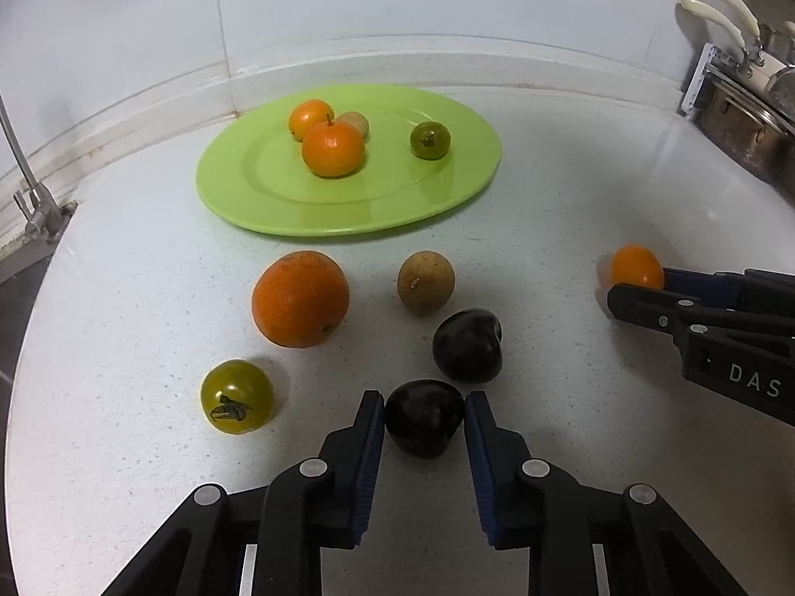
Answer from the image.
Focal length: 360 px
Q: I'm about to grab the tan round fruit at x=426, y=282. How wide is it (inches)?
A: 1.1
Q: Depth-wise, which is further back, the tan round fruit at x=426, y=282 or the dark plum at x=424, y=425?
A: tan round fruit
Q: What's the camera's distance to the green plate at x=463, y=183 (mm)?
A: 203
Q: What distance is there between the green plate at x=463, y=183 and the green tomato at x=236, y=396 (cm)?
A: 16.6
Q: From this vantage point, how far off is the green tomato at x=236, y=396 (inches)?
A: 4.4
